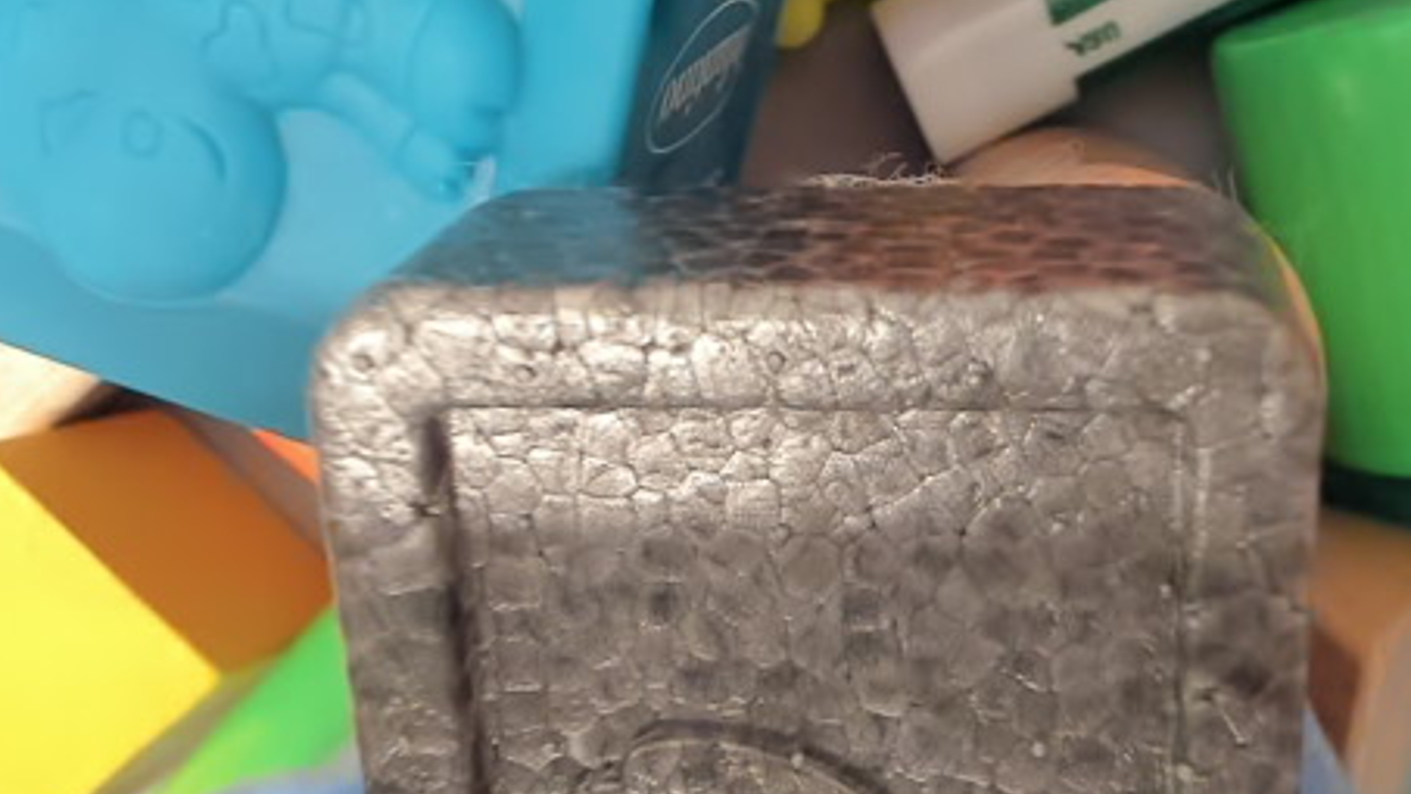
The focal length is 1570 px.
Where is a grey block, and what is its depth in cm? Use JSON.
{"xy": [820, 555], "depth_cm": 8.2}
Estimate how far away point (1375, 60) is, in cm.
14.5
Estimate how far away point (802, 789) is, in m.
0.09
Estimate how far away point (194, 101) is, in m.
0.10
